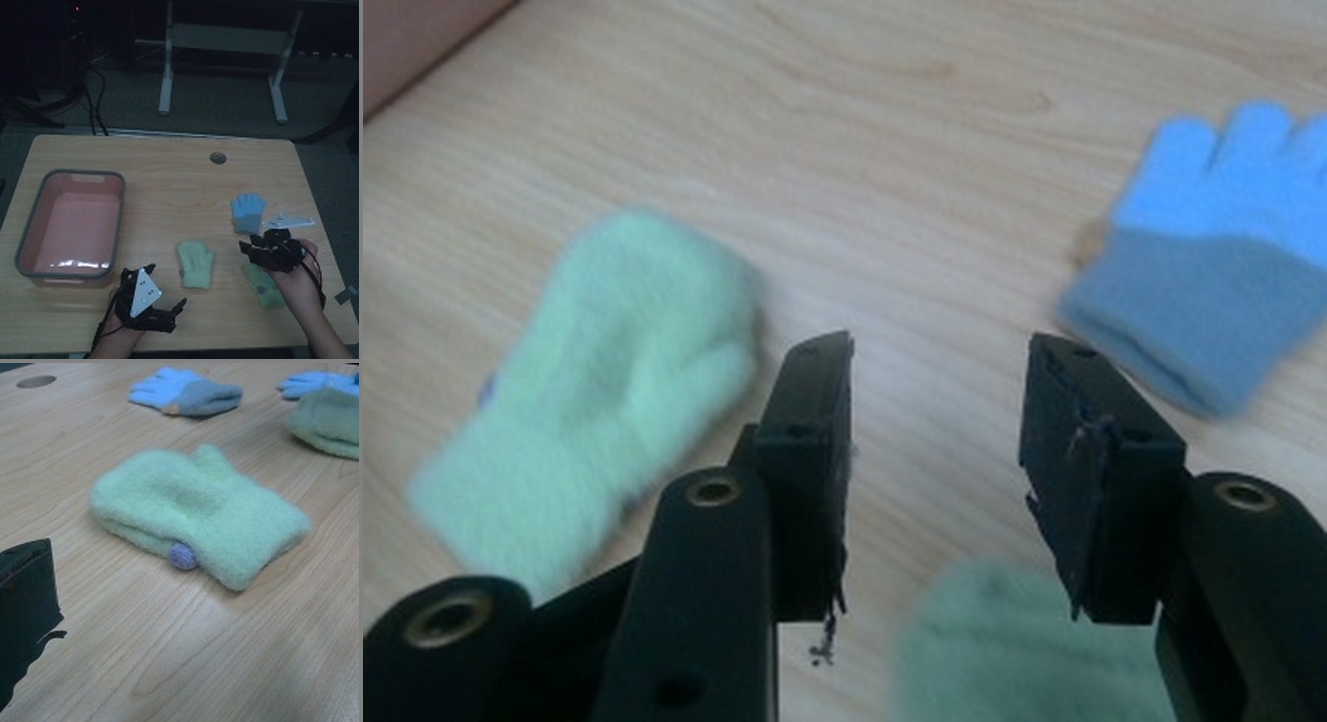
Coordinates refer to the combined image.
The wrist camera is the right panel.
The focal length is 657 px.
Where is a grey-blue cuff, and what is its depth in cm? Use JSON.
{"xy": [1202, 314], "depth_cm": 18.2}
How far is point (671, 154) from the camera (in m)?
0.250
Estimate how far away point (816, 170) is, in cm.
24.1
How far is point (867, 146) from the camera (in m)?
0.245
